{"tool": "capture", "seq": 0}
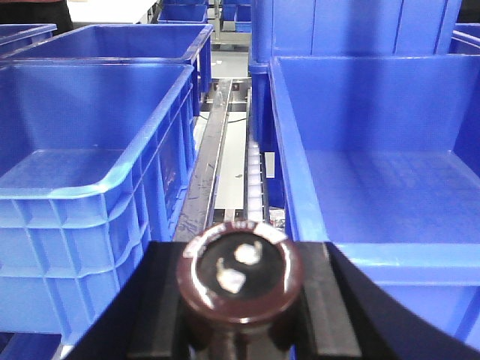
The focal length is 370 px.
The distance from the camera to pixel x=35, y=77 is 61cm.
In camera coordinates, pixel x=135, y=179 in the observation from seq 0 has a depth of 32cm.
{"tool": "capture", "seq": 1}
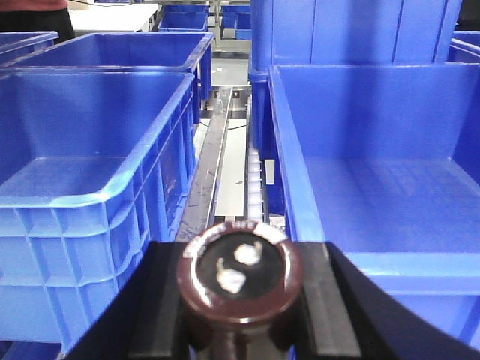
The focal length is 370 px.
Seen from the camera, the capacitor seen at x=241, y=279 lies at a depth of 9cm.
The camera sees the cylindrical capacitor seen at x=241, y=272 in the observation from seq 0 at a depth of 9cm.
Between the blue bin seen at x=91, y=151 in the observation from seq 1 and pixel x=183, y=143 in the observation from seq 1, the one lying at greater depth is the blue bin seen at x=91, y=151 in the observation from seq 1.
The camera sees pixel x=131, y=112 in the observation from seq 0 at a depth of 66cm.
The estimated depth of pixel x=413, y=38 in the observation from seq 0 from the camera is 61cm.
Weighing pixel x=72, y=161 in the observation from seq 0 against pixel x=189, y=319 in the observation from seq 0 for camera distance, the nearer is pixel x=189, y=319 in the observation from seq 0.
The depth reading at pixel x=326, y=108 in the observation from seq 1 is 64cm.
